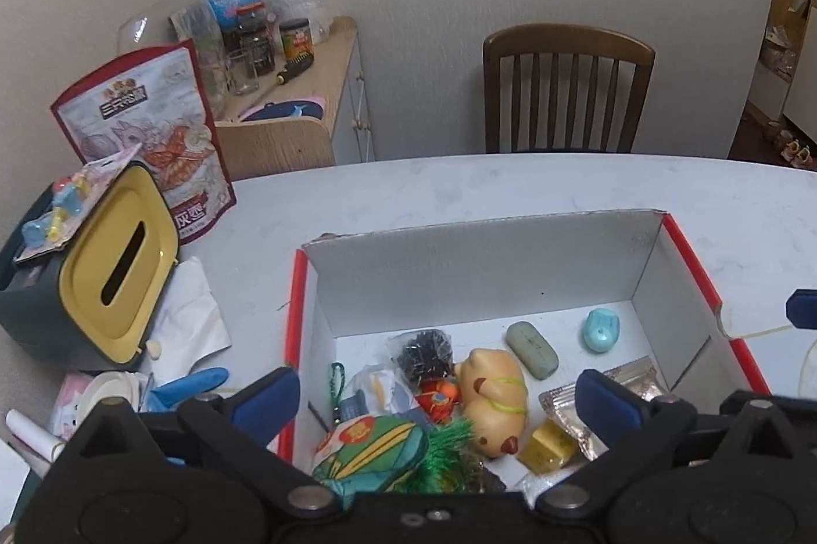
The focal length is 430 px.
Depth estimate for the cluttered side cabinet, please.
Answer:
20.7 inches
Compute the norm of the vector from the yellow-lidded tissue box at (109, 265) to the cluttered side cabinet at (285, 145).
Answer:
11.4 inches
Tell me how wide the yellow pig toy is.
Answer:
1.8 inches
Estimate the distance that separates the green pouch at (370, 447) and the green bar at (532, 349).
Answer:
6.5 inches
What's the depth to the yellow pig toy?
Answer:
10.8 inches
